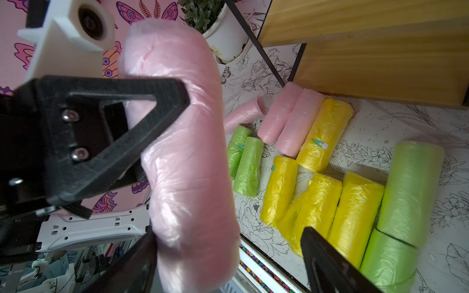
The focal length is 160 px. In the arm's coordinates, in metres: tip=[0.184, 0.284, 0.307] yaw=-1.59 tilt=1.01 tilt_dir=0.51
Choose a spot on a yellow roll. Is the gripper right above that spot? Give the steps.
Yellow roll: pixel (362, 192)
Spot straight below the gripper: (231, 237)
Offset right in the image ~ 0.059 m
Offset up in the image ~ 0.039 m
Image right, in the arm's axes = (cos(yaw), sin(yaw)) = (cos(-1.59), sin(-1.59)) = (-0.019, -1.000)
Image up, in the arm's axes = (-sin(yaw), cos(yaw)) = (1.000, -0.019)
Move = offset right * image right + offset up * image up = 0.059 * (-0.019, -1.000) + 0.039 * (1.000, -0.019) = (0.038, -0.060) m
New position = tip + move = (0.184, 0.284) + (0.038, -0.060) = (0.222, 0.224) m
Length of the move = sqrt(0.038**2 + (-0.060)**2) = 0.071 m
Lined up (within 0.02 m)? 0.071 >= 0.02, so no
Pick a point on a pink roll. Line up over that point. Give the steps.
Pink roll: pixel (293, 134)
Spot straight below the gripper: (231, 237)
Offset right in the image ~ -0.033 m, after correcting for the viewing angle (in raw pixels, the point is right of the landing spot)
Offset up in the image ~ 0.156 m
Image right, in the arm's axes = (cos(yaw), sin(yaw)) = (cos(-1.59), sin(-1.59)) = (-0.019, -1.000)
Image up, in the arm's axes = (-sin(yaw), cos(yaw)) = (1.000, -0.019)
Move = offset right * image right + offset up * image up = -0.033 * (-0.019, -1.000) + 0.156 * (1.000, -0.019) = (0.157, 0.030) m
New position = tip + move = (0.184, 0.284) + (0.157, 0.030) = (0.341, 0.314) m
Length of the move = sqrt(0.157**2 + 0.030**2) = 0.160 m
Lined up before the move (within 0.02 m)? 0.160 >= 0.02, so no
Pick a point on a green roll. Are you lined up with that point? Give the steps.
Green roll: pixel (248, 174)
Spot straight below the gripper: (231, 237)
Offset right in the image ~ -0.148 m, after correcting for the viewing angle (in raw pixels, the point is right of the landing spot)
Offset up in the image ~ 0.088 m
Image right, in the arm's axes = (cos(yaw), sin(yaw)) = (cos(-1.59), sin(-1.59)) = (-0.019, -1.000)
Image up, in the arm's axes = (-sin(yaw), cos(yaw)) = (1.000, -0.019)
Move = offset right * image right + offset up * image up = -0.148 * (-0.019, -1.000) + 0.088 * (1.000, -0.019) = (0.091, 0.146) m
New position = tip + move = (0.184, 0.284) + (0.091, 0.146) = (0.275, 0.430) m
Length of the move = sqrt(0.091**2 + 0.146**2) = 0.172 m
Lined up (within 0.02 m)? 0.172 >= 0.02, so no
